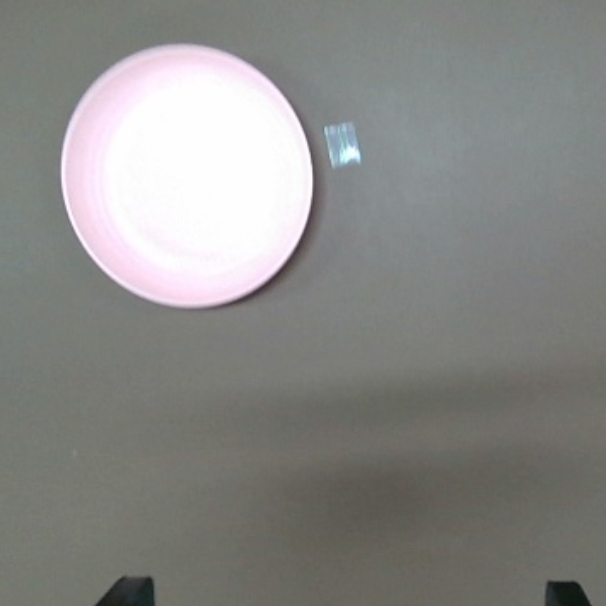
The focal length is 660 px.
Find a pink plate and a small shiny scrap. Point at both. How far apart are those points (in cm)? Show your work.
Pink plate: pixel (186, 174), depth ≈ 53.1 cm
Small shiny scrap: pixel (342, 145), depth ≈ 53.0 cm
Offset across the image ≈ 12.7 cm
Depth offset = 53.1 − 53.0 = 0.1 cm
Straight-line distance = √(offset across the image² + depth offset²) = √(12.7² + 0.1²) = 12.7 cm
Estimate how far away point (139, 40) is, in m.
0.52
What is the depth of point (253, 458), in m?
0.57
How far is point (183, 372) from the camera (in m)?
0.56
